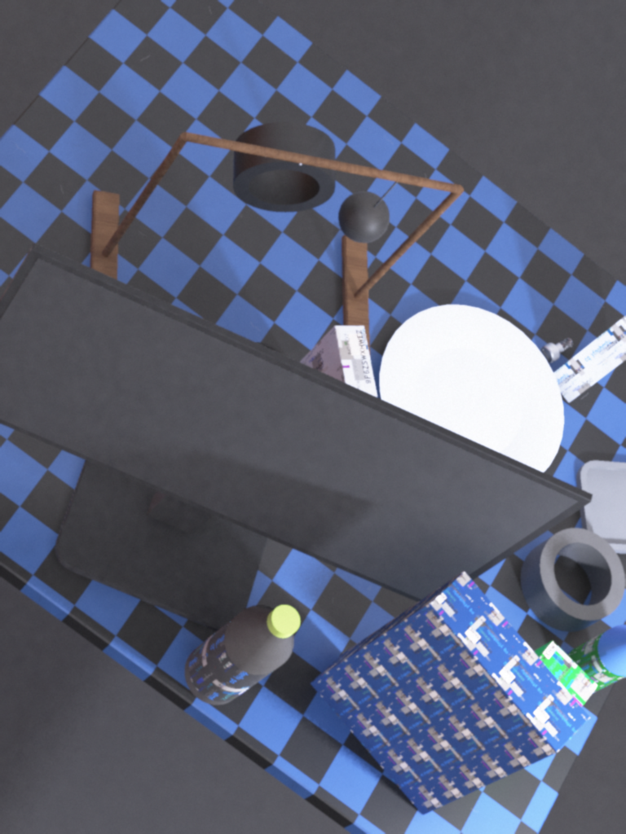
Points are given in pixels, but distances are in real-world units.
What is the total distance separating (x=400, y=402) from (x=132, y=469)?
413mm

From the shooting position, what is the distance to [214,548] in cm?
224.4

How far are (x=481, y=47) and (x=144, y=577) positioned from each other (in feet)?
6.036

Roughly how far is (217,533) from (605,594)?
468 millimetres

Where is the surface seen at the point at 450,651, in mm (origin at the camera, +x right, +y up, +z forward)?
(134, -228, 2003)

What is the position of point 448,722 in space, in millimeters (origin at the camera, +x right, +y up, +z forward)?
(137, -309, 2082)

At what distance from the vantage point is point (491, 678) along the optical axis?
198.0cm

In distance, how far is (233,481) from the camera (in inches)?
81.89

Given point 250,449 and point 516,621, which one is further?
point 516,621

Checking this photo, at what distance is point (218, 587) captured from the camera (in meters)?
2.229

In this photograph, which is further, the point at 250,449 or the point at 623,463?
the point at 623,463

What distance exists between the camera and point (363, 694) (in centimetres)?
217.0

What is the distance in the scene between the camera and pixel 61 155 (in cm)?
236.5

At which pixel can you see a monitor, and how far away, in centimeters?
(240, 454), 202.5 centimeters

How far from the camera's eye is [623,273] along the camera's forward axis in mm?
3692

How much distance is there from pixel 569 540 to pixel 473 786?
0.375 metres

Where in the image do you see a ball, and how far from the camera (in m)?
(363, 217), 2.230 m

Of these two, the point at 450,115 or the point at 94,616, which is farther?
the point at 450,115

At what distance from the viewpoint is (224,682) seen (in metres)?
2.121
